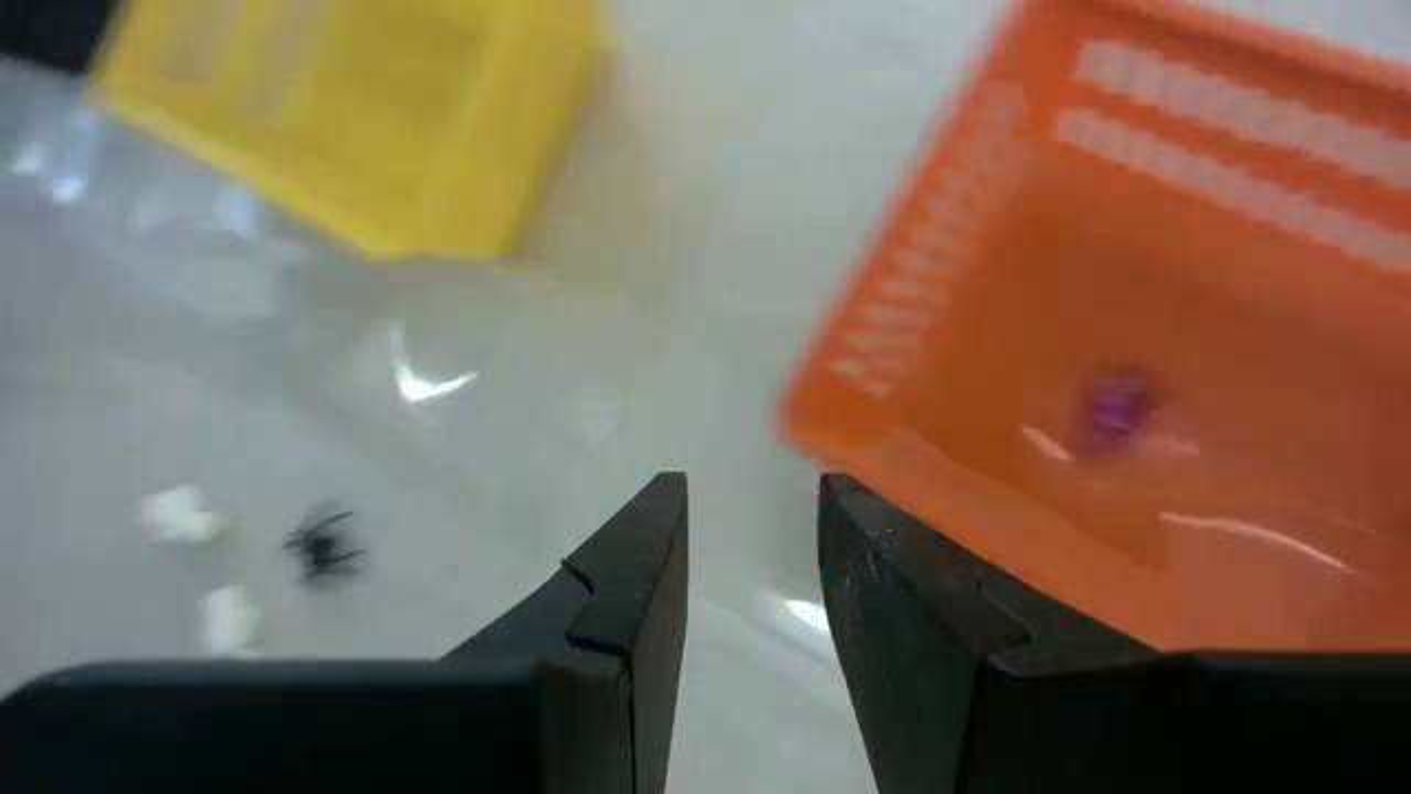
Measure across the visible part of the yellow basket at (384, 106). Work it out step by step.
Physical span ≈ 14.1 cm
Edge pixels: (146, 129), (569, 129)
Span in pixels = 569 - 146 = 423 px
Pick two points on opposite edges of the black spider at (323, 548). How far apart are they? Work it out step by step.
Physical span ≈ 2.4 cm
Edge pixels: (313, 513), (331, 574)
Span in pixels = √((331 - 313)² + (574 - 513)²) = 64 px
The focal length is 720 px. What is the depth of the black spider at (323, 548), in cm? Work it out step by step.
Distance = focal length · physical span / span in pixels = 720 · 2.4 / 64 = 27.0 cm
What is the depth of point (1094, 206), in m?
0.19
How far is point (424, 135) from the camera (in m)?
0.26
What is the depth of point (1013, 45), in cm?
14.9
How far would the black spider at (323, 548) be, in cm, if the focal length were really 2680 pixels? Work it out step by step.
Distance = focal length · physical span / span in pixels = 2680 · 2.4 / 64 = 100.5 cm
